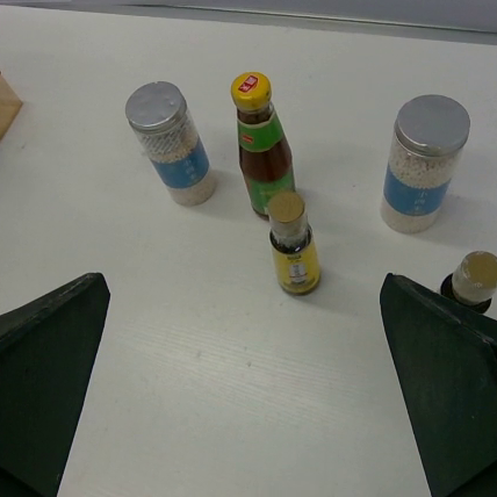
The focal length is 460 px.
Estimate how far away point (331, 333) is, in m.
0.448
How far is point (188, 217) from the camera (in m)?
0.541
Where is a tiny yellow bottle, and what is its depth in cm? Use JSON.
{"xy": [293, 243], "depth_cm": 37.5}
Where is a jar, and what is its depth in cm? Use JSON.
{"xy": [432, 127], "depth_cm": 36.8}
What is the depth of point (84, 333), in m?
0.130
